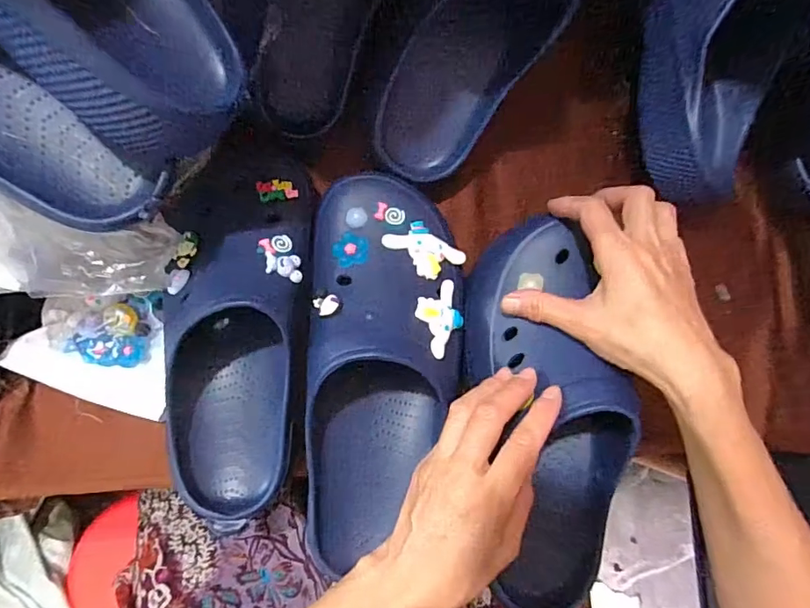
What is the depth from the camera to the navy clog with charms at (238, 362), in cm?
35.0
